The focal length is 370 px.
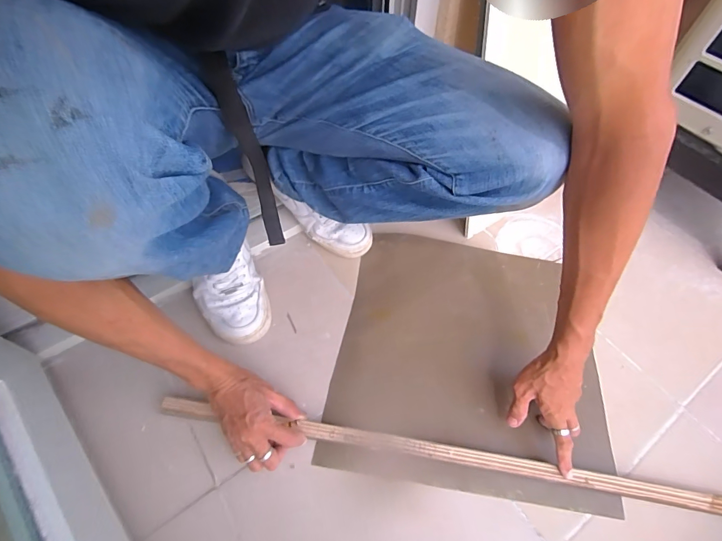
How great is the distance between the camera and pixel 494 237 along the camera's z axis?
71.7cm

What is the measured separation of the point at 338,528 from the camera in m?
0.452

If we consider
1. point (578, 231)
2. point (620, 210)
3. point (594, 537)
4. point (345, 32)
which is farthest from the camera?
point (594, 537)

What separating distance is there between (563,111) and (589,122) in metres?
0.050

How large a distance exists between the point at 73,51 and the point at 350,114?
30.2 centimetres

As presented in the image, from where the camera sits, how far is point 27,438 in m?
0.375

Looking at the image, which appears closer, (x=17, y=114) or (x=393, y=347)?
(x=17, y=114)

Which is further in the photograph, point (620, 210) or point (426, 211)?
point (426, 211)

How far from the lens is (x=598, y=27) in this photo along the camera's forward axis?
0.743ft

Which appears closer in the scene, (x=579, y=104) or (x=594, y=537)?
(x=579, y=104)

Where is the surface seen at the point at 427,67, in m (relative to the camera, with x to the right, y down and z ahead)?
(0.068, -0.206, 0.379)

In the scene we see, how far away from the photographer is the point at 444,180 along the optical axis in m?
0.390

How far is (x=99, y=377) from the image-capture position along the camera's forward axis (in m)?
0.546

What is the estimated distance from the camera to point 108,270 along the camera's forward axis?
0.202 m

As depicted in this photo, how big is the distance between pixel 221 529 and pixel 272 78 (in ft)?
1.736

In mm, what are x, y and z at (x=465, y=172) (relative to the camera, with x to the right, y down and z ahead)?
(107, -100, 376)

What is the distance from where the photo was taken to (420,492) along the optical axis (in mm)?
468

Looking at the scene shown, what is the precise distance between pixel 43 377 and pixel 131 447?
15.5 centimetres

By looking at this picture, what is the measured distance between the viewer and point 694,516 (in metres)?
0.466

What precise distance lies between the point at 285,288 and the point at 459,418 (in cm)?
34.8

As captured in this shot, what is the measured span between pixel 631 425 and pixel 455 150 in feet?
1.602

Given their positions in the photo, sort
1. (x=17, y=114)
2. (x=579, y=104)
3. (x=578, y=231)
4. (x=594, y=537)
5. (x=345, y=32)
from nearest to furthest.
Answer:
(x=17, y=114)
(x=579, y=104)
(x=578, y=231)
(x=345, y=32)
(x=594, y=537)

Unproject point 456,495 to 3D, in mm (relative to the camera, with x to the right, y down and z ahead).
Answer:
(124, 292, 465)
